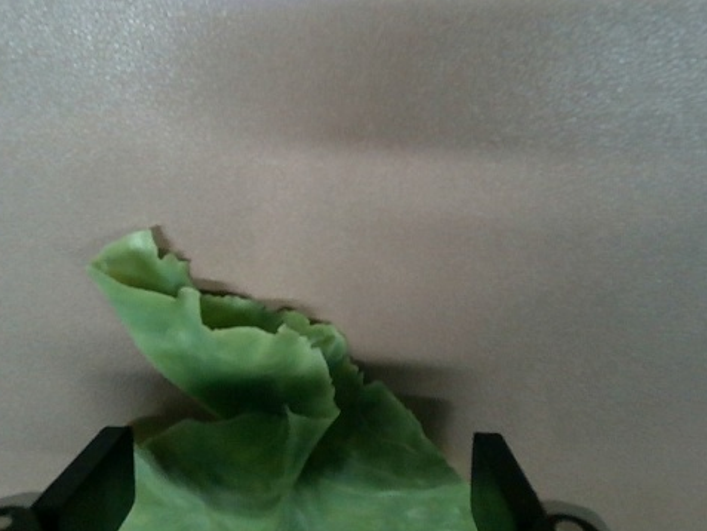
**To reach the leaf located at (239, 364), how far do I go left or right, up or down, forward or back?**
14 mm to the left, 35 mm up and 22 mm back, relative to the hand.

